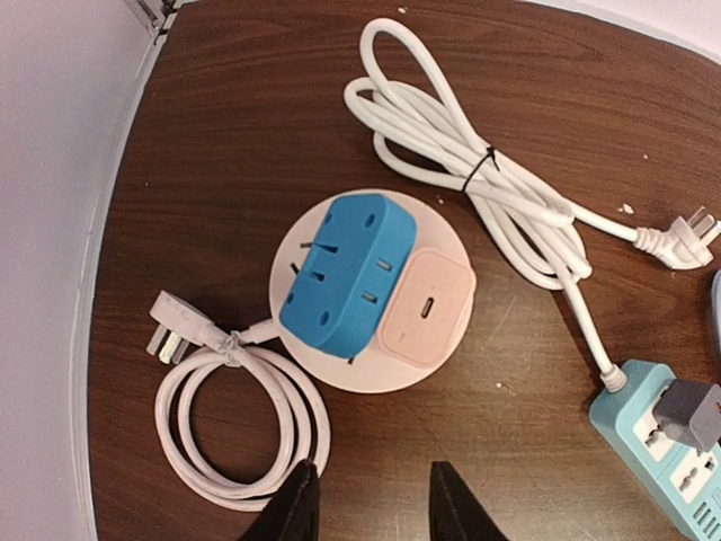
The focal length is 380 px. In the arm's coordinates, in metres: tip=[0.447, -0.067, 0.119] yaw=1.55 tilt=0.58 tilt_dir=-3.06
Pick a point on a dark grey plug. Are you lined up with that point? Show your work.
Dark grey plug: at (687, 411)
Going straight down, the gripper lands at: (388, 408)
Offset right in the image ≈ 0.151 m
Offset up in the image ≈ -0.004 m
Image right, in the arm's axes = (cos(yaw), sin(yaw)) = (cos(1.55), sin(1.55)) = (0.021, 1.000)
Image up, in the arm's axes = (-sin(yaw), cos(yaw)) = (-1.000, 0.021)
Move = offset right × image right + offset up × image up = 0.151 × (0.021, 1.000) + (-0.004) × (-1.000, 0.021) = (0.007, 0.151) m
Target = tip + move = (0.447, -0.067) + (0.007, 0.151) = (0.454, 0.084) m
Distance to move = √(0.007² + 0.151²) = 0.151 m
Lined up (within 0.02 m)? 0.151 ≥ 0.02, so no
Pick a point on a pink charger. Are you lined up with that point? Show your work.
Pink charger: at (426, 307)
Going straight down, the gripper lands at: (388, 408)
Offset right in the image ≈ 0.016 m
Offset up in the image ≈ 0.050 m
Image right, in the arm's axes = (cos(yaw), sin(yaw)) = (cos(1.55), sin(1.55)) = (0.021, 1.000)
Image up, in the arm's axes = (-sin(yaw), cos(yaw)) = (-1.000, 0.021)
Move = offset right × image right + offset up × image up = 0.016 × (0.021, 1.000) + 0.050 × (-1.000, 0.021) = (-0.050, 0.017) m
Target = tip + move = (0.447, -0.067) + (-0.050, 0.017) = (0.397, -0.050) m
Distance to move = √((-0.050)² + 0.017²) = 0.053 m
Lined up (within 0.02 m)? 0.053 ≥ 0.02, so no
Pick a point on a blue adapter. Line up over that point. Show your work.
Blue adapter: at (344, 271)
Going straight down, the gripper lands at: (388, 408)
Offset right in the image ≈ -0.014 m
Offset up in the image ≈ 0.064 m
Image right, in the arm's axes = (cos(yaw), sin(yaw)) = (cos(1.55), sin(1.55)) = (0.021, 1.000)
Image up, in the arm's axes = (-sin(yaw), cos(yaw)) = (-1.000, 0.021)
Move = offset right × image right + offset up × image up = -0.014 × (0.021, 1.000) + 0.064 × (-1.000, 0.021) = (-0.064, -0.013) m
Target = tip + move = (0.447, -0.067) + (-0.064, -0.013) = (0.383, -0.080) m
Distance to move = √((-0.064)² + (-0.013)²) = 0.065 m
Lined up before the move (within 0.02 m)? 0.065 ≥ 0.02, so no
